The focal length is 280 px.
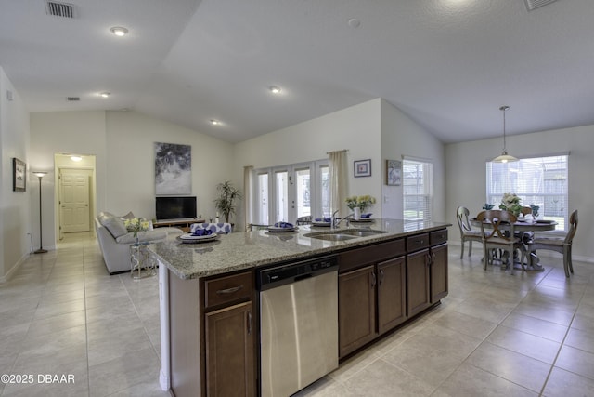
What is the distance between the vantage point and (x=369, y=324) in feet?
7.24

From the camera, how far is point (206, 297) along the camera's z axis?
1352 mm

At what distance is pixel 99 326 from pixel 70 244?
6.10 m

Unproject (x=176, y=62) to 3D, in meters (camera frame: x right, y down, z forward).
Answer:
(-1.96, -2.21, 4.62)

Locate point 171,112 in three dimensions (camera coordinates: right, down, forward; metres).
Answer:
(-3.13, -2.15, 7.07)

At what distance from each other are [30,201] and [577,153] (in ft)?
35.4

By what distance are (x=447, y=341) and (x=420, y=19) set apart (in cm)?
308

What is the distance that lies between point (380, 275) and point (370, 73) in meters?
3.02

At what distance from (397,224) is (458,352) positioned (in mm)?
1343

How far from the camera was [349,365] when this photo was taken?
6.70 ft

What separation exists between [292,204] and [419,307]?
4497mm

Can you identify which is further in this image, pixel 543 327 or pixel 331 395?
pixel 543 327

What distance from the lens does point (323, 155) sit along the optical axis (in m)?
5.93

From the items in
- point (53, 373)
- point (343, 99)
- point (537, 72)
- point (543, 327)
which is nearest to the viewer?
point (53, 373)

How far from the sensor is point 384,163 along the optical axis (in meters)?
4.91

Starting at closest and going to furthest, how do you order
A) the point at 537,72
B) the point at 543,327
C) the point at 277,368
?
the point at 277,368 → the point at 543,327 → the point at 537,72

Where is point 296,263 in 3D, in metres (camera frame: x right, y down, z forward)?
(0.00, 0.39, 1.69)

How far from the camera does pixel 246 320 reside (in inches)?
58.1

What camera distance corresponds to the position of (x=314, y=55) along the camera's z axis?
3.78 metres

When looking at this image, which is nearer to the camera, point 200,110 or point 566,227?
point 566,227

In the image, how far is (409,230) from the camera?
267 cm

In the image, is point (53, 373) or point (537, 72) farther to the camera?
point (537, 72)

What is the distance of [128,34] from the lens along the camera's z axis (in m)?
3.59
